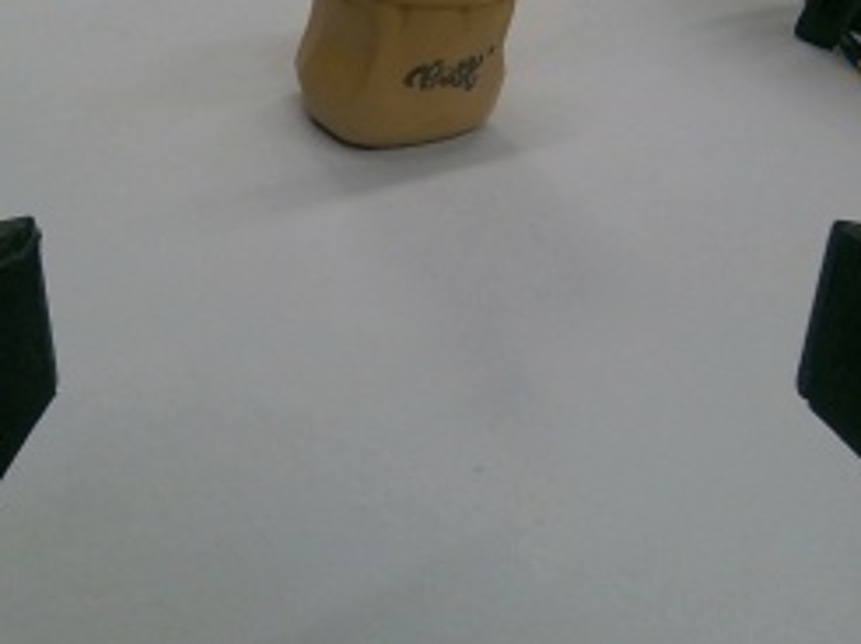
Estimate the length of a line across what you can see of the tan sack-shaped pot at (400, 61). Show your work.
Actual span ≈ 7.3 cm
Edges: (314, 7), (503, 43)
Apparent span = √((503 - 314)² + (43 - 7)²) = 192 px
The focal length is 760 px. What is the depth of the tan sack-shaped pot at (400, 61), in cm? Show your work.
Depth = focal length × actual span / apparent span = 760 × 7.3 / 192 = 28.9 cm
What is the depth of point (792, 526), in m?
0.182
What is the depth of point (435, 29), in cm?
27.0
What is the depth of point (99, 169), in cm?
27.2
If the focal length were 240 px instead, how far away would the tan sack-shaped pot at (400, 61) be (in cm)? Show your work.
Depth = focal length × actual span / apparent span = 240 × 7.3 / 192 = 9.1 cm
